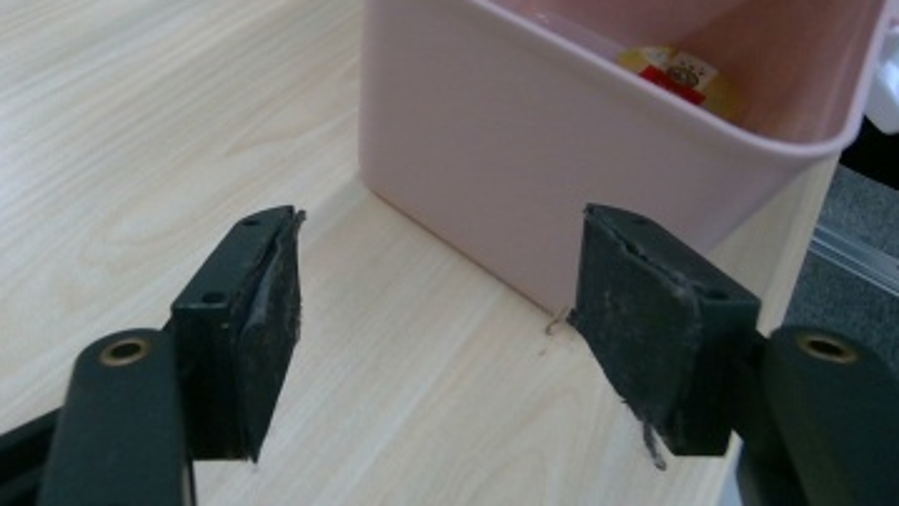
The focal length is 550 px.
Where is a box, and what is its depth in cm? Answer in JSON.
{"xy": [517, 131], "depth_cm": 18.2}
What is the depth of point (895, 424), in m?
0.053
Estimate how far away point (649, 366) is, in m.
0.081
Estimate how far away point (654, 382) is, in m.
0.080
